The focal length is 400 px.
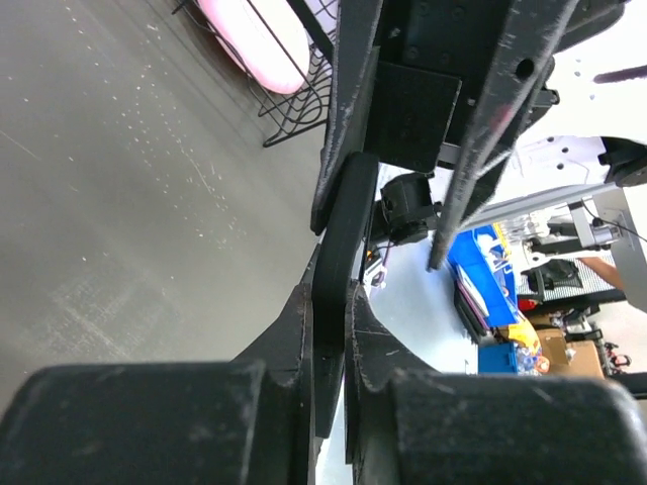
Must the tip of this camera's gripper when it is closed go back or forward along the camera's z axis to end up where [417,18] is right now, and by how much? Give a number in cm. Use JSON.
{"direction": "forward", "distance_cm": 2.0}

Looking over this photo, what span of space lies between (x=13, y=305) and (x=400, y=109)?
0.854 feet

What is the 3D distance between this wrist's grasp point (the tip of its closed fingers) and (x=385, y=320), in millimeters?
512

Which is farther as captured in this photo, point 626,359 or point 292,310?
point 626,359

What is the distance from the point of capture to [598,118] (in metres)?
0.338

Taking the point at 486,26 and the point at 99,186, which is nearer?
the point at 486,26

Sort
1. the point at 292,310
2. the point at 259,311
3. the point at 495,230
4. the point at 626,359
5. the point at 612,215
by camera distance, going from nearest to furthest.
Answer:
the point at 292,310
the point at 259,311
the point at 612,215
the point at 495,230
the point at 626,359

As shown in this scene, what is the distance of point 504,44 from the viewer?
0.469ft

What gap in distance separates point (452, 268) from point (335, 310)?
0.939 metres

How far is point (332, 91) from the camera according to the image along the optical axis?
6.20 inches

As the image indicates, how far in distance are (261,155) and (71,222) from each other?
0.828 ft

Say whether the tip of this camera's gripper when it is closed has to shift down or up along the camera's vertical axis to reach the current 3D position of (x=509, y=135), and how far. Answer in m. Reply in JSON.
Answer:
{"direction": "up", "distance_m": 0.067}

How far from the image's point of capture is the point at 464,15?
0.164m

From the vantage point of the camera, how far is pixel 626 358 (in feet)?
15.504

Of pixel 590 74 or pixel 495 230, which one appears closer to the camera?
pixel 590 74

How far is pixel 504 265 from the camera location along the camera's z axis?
1154mm

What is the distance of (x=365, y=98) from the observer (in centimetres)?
16.8

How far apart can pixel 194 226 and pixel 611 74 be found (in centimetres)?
39.1

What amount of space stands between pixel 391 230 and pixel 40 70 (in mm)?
410

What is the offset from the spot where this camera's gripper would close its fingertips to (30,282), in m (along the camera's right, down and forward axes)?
(-0.196, 0.007, 0.106)

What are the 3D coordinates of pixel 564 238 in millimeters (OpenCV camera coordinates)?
(851, -15, 1414)

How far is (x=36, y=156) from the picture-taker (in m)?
0.279

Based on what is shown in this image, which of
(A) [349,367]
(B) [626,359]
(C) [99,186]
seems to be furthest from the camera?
(B) [626,359]

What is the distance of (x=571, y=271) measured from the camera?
4265 mm

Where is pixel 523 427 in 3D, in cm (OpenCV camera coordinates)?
(1.5, 1.4, 3.1)

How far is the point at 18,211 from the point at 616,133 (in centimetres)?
48.7

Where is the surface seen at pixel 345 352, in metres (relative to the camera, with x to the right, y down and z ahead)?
(0.004, 0.023, 0.085)
